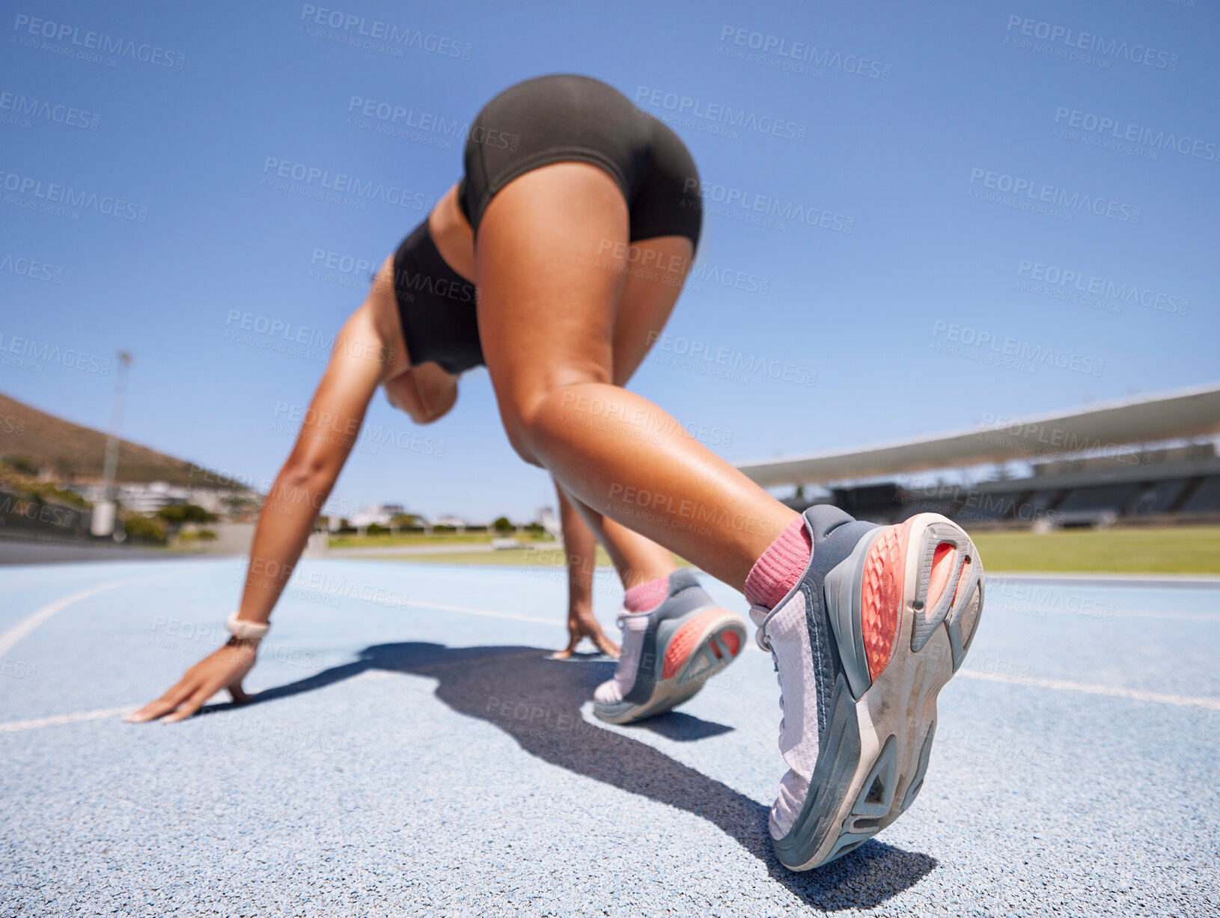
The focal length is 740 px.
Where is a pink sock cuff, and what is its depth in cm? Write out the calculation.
Pixel: (780, 565)
Edge pixels: (754, 605), (804, 518)
Span in the image = √((804 - 754)² + (605 - 518)²) = 100 px
Physical span ≈ 7.0 cm
Distance from the camera = focal length · physical span / span in the image = 740 · 7.0 / 100 = 51.8 cm
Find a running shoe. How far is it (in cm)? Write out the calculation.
Pixel: (863, 674)
Edge pixels: (811, 867), (914, 516)
Span in the image = √((914 - 811)² + (867 - 516)²) = 366 px
Physical span ≈ 23.9 cm
Distance from the camera = focal length · physical span / span in the image = 740 · 23.9 / 366 = 48.3 cm
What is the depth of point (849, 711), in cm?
48.5
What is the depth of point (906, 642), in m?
0.47
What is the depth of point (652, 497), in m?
0.55
